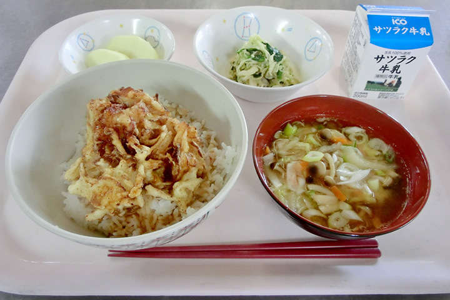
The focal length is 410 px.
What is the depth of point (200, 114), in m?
0.331
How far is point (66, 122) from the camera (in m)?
0.317
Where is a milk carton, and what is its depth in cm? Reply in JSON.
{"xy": [385, 50], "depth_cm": 33.3}
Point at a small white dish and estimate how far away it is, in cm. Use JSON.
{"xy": [272, 31], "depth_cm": 40.2}
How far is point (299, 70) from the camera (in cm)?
38.9
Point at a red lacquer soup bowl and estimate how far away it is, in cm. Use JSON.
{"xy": [374, 129], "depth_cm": 32.6}
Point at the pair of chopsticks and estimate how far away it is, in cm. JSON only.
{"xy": [262, 250], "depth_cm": 28.0}
